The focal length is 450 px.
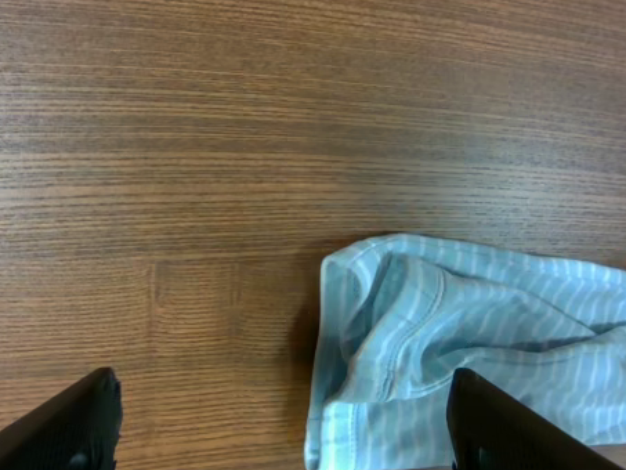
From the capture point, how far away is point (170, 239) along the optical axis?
190 mm

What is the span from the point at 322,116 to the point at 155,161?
0.247 ft

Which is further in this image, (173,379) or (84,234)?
(173,379)

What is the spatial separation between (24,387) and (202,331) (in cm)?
7.7

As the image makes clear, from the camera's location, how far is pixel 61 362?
185mm

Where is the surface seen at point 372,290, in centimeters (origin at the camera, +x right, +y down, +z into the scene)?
(2.8, 2.7, 21.7)

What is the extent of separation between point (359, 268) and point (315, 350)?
46mm

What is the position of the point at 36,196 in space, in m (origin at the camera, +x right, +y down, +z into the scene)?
(-0.110, -0.015, 0.172)

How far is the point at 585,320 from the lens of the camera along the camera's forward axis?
0.855 ft

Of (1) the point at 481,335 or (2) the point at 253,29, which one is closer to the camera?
(2) the point at 253,29

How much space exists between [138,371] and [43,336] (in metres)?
0.042

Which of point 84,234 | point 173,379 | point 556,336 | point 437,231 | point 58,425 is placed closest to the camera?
point 58,425

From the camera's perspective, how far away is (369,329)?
218mm

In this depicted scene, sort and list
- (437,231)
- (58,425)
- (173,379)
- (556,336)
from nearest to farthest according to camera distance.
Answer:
(58,425) < (173,379) < (437,231) < (556,336)

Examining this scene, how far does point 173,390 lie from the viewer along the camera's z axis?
0.202 m

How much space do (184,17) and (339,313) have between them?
0.146 m

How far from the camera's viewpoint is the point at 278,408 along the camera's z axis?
21.9 centimetres

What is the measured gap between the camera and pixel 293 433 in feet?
0.734

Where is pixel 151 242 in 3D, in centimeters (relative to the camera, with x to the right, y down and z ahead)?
(-6.9, 0.3, 18.8)

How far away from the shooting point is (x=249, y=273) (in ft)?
0.667

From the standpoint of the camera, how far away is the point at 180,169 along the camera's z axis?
187 mm
